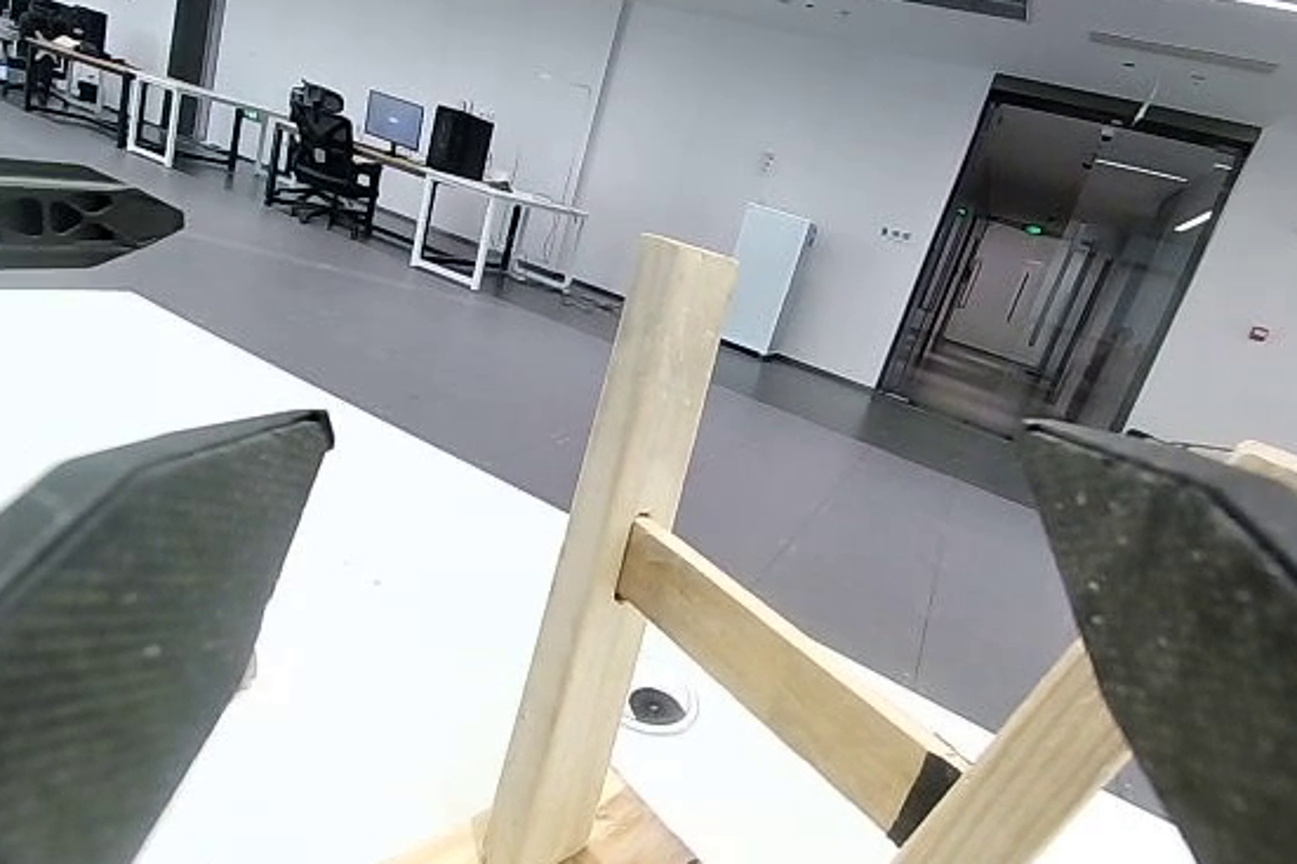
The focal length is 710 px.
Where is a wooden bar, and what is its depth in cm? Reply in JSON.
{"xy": [874, 752], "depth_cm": 17.9}
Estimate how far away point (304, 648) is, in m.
0.333
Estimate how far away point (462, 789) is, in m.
0.285
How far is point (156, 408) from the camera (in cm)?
51.3
